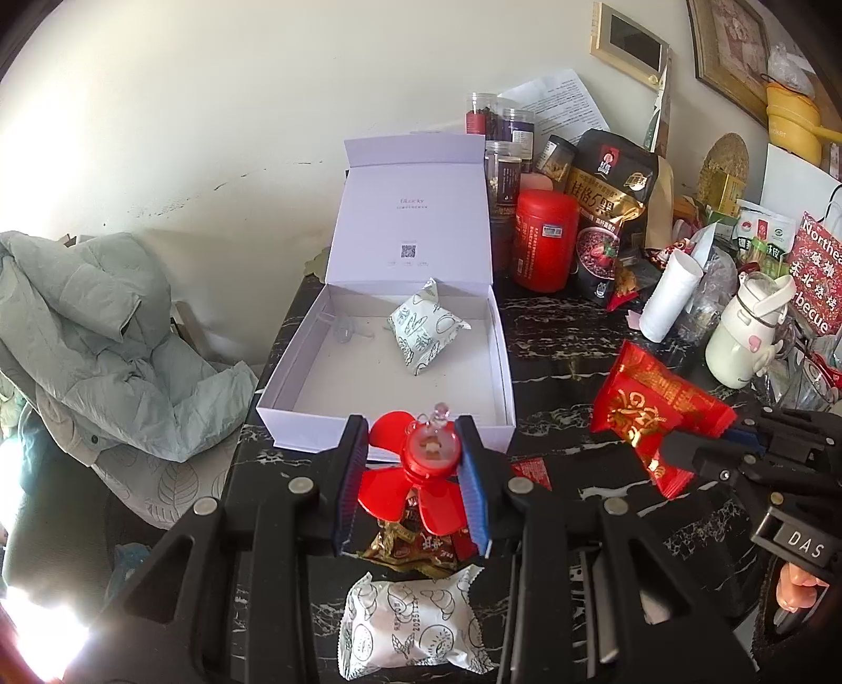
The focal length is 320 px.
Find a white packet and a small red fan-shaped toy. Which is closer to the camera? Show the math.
White packet: at (422, 326), depth ≈ 35.6 cm
Small red fan-shaped toy: at (428, 447), depth ≈ 10.0 cm
Depths: 10.0 < 35.6
Closer to the camera: small red fan-shaped toy
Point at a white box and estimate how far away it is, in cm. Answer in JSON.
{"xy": [413, 191], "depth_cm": 46.1}
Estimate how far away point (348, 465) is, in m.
0.088
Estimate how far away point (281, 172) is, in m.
0.566
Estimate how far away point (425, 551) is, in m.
0.181
